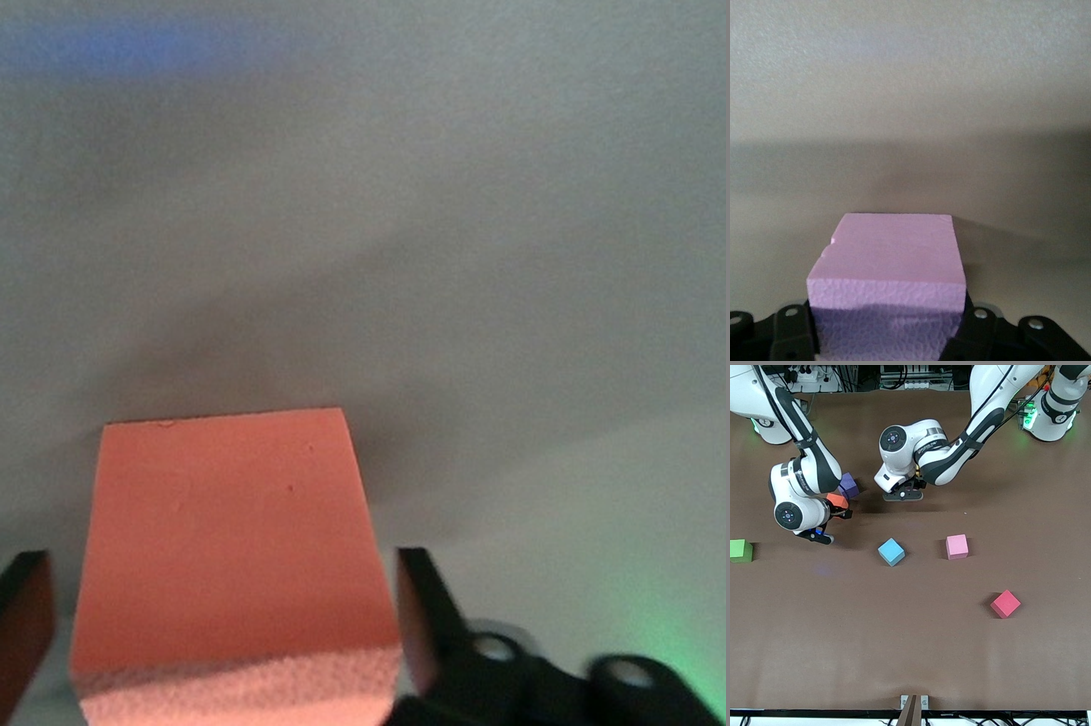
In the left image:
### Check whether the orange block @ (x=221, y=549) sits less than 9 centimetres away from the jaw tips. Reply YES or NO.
YES.

